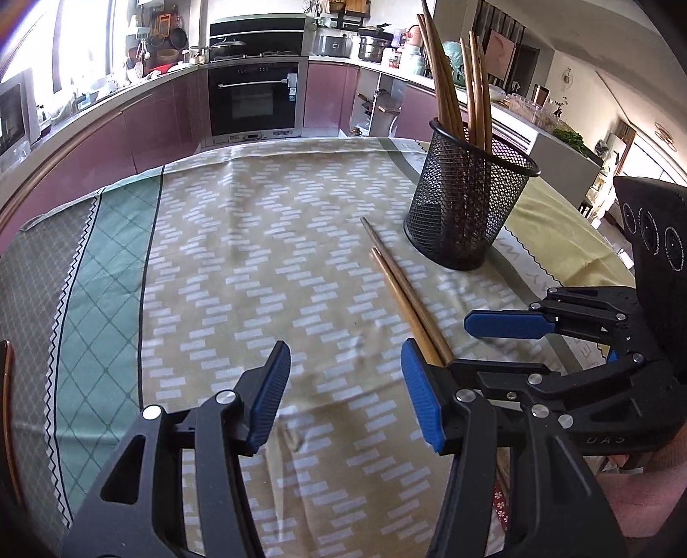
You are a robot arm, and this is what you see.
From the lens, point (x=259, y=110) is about 183 centimetres away.
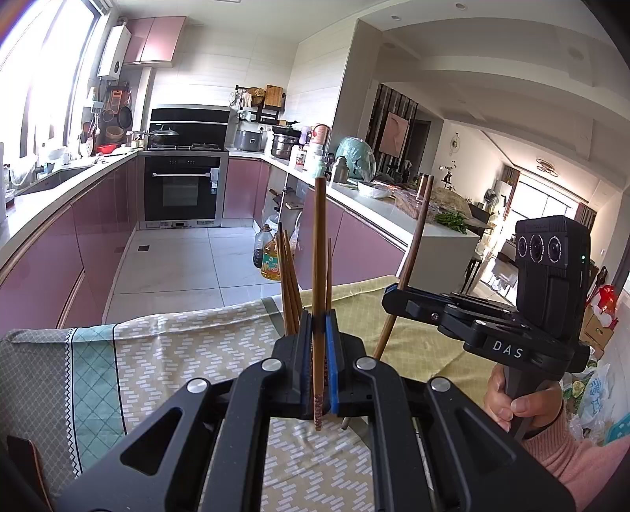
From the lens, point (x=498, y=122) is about 276 centimetres away.
